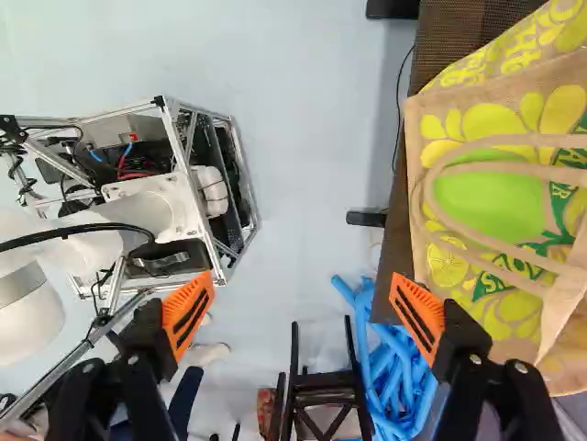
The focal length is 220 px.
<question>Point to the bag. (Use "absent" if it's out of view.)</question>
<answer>(495, 206)</answer>
